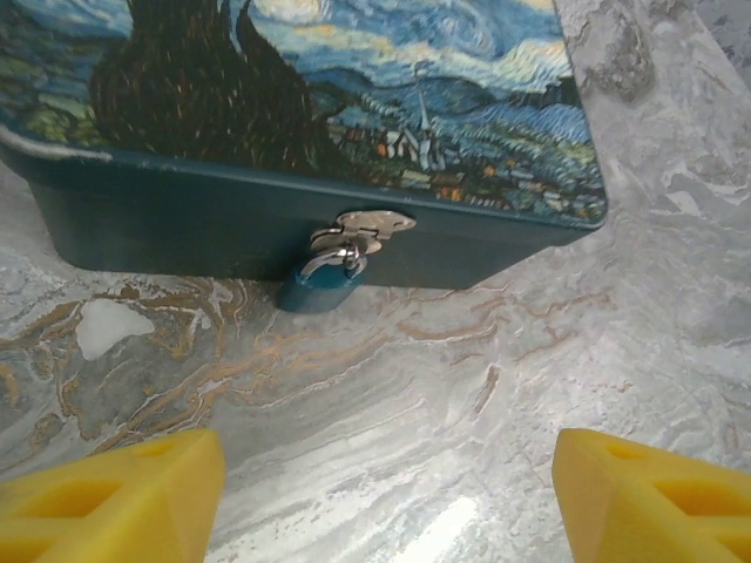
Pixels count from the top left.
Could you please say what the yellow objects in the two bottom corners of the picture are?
They appear to be the yellow fingers of the gripper.
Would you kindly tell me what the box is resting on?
A marbled grey surface
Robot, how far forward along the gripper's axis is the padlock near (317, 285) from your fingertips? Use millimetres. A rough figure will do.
70 mm
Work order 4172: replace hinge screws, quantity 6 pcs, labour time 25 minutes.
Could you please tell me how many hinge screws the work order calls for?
The work order calls for 6 pcs of hinge screws.
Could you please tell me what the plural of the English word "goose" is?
Geese
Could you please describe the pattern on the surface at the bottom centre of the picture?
It has a marble-like pattern of grey and white with brownish veins.
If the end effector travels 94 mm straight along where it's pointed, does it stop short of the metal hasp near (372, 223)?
nope
